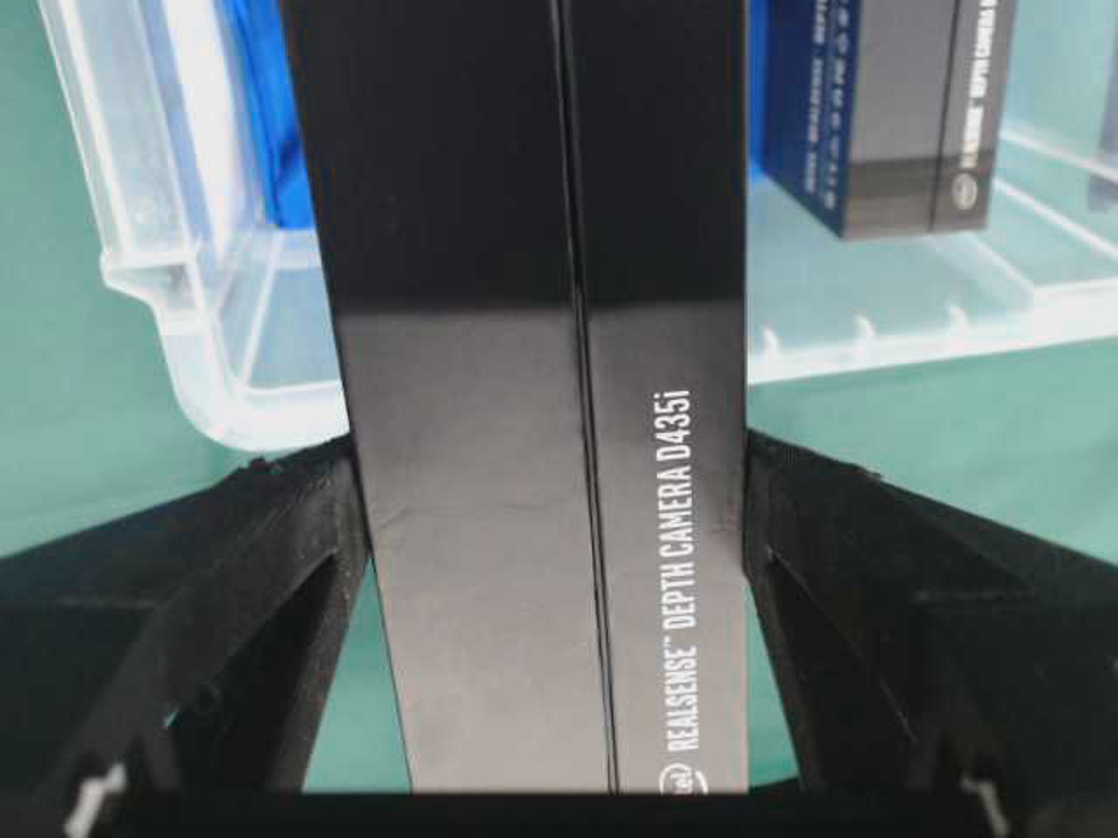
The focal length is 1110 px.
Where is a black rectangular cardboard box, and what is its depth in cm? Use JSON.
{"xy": [526, 164], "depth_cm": 13.3}
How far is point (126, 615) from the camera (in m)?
0.094
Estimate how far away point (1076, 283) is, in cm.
36.5
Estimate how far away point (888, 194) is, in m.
0.370
